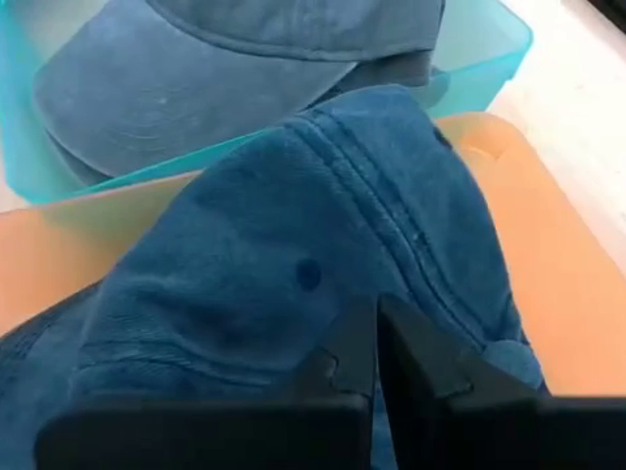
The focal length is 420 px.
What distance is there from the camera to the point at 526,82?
29.6cm

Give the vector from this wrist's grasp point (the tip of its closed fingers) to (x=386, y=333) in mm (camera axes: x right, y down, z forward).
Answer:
(0, 1, -23)

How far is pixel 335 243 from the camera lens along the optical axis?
113 mm

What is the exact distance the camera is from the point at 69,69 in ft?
0.675

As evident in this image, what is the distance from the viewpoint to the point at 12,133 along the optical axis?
18.2 cm

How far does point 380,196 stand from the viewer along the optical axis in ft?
0.367

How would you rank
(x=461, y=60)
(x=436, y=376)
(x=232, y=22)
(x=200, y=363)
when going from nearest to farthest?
(x=436, y=376), (x=200, y=363), (x=232, y=22), (x=461, y=60)

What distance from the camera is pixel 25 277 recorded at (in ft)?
0.561

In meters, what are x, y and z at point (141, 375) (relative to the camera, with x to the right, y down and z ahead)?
(-0.042, 0.034, 0.104)

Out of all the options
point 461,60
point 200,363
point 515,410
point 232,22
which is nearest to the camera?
point 515,410

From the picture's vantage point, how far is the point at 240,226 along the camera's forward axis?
0.117m

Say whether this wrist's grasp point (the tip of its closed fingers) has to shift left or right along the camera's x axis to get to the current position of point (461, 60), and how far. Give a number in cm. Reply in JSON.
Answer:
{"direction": "right", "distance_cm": 6.0}

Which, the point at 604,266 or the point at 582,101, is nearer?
the point at 604,266

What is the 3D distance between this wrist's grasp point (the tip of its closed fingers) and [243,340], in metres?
0.035

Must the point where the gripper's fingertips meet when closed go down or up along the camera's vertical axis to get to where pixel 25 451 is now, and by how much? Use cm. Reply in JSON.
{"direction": "down", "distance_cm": 3.9}

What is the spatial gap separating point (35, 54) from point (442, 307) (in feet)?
0.846

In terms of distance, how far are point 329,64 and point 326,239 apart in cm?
9.9

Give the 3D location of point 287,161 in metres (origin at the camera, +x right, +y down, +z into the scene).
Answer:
(-0.007, -0.020, 0.113)

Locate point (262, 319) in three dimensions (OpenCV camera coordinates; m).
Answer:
(-0.013, 0.022, 0.113)

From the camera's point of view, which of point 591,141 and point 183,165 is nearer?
point 183,165

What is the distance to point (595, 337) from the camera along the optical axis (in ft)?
0.654

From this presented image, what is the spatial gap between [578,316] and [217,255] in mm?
186

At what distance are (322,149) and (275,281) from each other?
38mm

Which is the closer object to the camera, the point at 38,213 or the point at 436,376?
the point at 436,376

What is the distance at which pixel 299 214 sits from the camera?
0.115m

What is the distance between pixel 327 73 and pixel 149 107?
0.081 m
